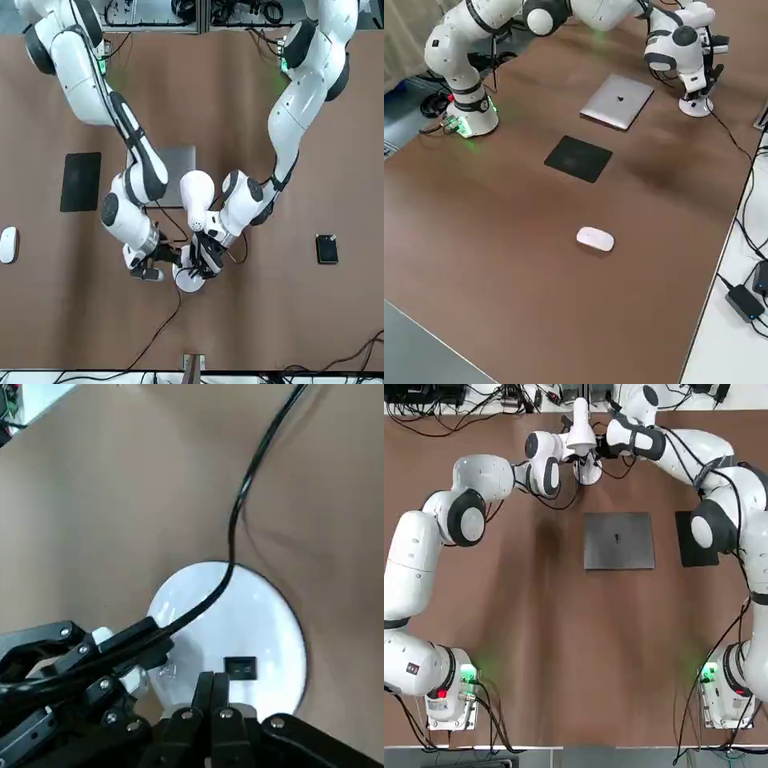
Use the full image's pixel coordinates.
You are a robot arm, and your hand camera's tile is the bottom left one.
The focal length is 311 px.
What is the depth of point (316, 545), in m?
0.20
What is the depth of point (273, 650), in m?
0.20
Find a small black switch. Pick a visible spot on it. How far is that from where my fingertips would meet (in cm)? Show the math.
Where the fingertips would meet: at (216, 685), depth ≈ 15.6 cm
Small black switch: at (241, 667), depth ≈ 21.1 cm
Forward = object depth - fingertip depth = 21.1 - 15.6 = 5.5 cm
Right of the fingertips ≈ 1.4 cm
Down from the fingertips ≈ 0.7 cm
Straight-line distance = √(forward² + right² + down²) = √(5.5² + 1.4² + 0.7²) = 5.7 cm
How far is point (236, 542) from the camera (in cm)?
22.5
